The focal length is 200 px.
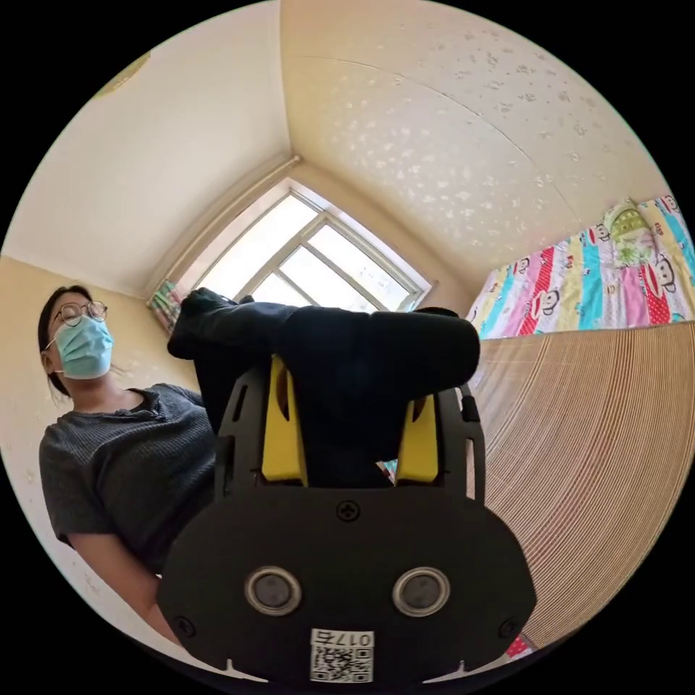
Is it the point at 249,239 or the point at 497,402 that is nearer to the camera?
the point at 497,402

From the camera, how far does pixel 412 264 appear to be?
182.1cm

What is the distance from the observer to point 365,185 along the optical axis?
1621 mm

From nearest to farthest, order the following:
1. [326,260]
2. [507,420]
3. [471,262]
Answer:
[507,420]
[471,262]
[326,260]

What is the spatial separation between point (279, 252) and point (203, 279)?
1.020 metres

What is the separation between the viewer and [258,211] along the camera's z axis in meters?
1.954

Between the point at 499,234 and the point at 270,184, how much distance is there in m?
2.367

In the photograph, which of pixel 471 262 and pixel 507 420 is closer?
pixel 507 420

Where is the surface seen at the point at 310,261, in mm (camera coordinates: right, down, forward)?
(-368, -1004, 2060)

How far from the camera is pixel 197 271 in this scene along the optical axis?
1910 mm

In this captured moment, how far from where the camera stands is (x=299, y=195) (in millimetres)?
1998

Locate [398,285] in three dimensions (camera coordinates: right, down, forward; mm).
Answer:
(589, -745, 2089)

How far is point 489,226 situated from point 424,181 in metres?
0.604

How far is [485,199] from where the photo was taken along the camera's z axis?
3.019 ft

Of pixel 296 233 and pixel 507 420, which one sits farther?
pixel 296 233

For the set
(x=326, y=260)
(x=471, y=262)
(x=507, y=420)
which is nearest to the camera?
(x=507, y=420)

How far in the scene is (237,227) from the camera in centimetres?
191.4

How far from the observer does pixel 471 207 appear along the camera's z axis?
1062mm

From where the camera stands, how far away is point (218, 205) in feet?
5.586

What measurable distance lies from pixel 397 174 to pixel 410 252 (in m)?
0.763

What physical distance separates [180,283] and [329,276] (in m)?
1.736

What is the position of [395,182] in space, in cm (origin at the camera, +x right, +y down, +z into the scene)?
(44.4, -148.4, 135.0)

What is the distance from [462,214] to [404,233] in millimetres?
722
